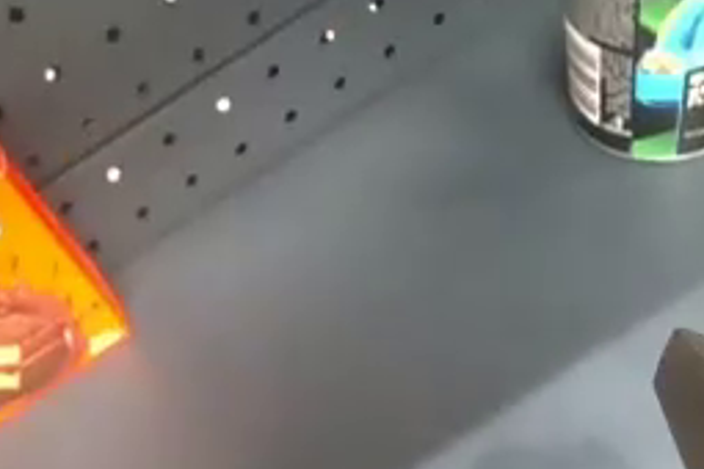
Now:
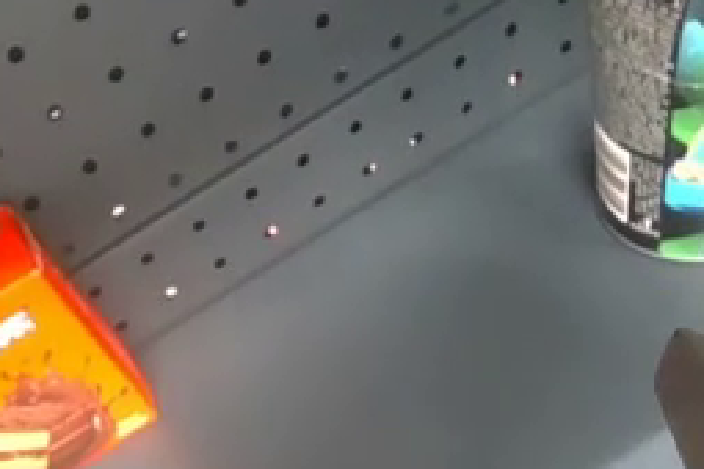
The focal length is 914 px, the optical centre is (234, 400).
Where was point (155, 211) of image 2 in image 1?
[124, 122]
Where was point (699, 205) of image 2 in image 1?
[670, 99]
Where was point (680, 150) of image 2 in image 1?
[649, 39]
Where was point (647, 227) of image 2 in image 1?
[618, 126]
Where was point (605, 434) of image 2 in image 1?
[577, 333]
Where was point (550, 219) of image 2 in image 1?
[523, 127]
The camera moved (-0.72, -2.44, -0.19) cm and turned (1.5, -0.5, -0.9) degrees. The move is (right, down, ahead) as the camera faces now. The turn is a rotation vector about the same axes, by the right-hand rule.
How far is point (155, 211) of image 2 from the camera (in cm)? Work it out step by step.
Match in image 1: (124, 122)
Lens distortion: small
Corrected for the turn = (124, 122) rotated by (-1.5, 0.5, 0.9) degrees = (137, 147)
Disparity in y = 147 - 211 = -64 px
Pixels from centre = 147 - 400 = -253 px
Depth = (focal length · move down - pixels from centre · move ahead) / disparity = (914 · (-2.44) - (-253) · (-0.19)) / (-64) = (-2230.16 - 48.07) / (-64) = -2278.23 / (-64) = 35.6 cm
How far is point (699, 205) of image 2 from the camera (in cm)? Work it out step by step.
Match in image 1: (670, 99)
Lens distortion: small
Corrected for the turn = (670, 99) rotated by (-1.5, 0.5, 0.9) degrees = (681, 131)
Disparity in y = 131 - 205 = -74 px
Pixels from centre = 131 - 400 = -269 px
Depth = (focal length · move down - pixels from centre · move ahead) / disparity = (914 · (-2.44) - (-269) · (-0.19)) / (-74) = (-2230.16 - 51.11) / (-74) = -2281.27 / (-74) = 30.8 cm
